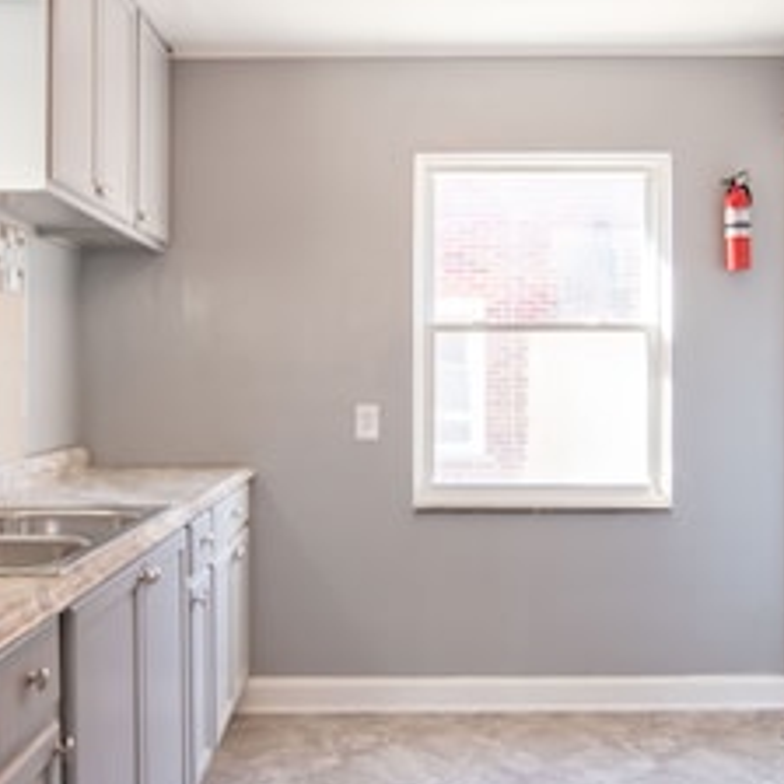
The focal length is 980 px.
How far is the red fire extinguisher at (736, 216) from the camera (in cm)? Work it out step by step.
Edge pixels: (737, 172), (737, 272)
Actual size ~ 37.2 cm
Apparent size = 272 - 172 = 100 px
Distance from the camera = focal length * actual size / apparent size = 980 * 37.2 / 100 = 364.6 cm
